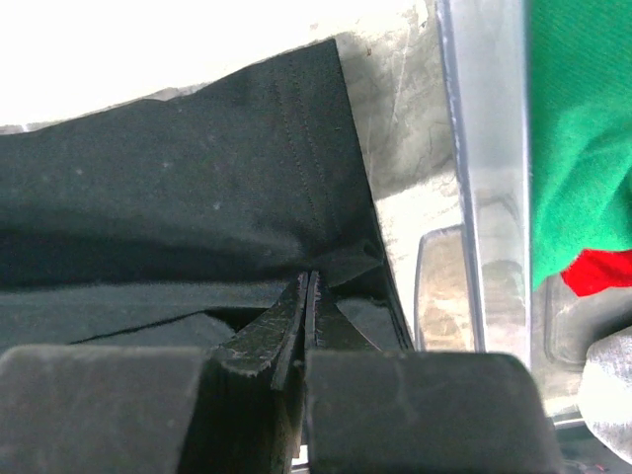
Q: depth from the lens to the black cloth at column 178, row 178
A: Somewhere near 16.5 cm.
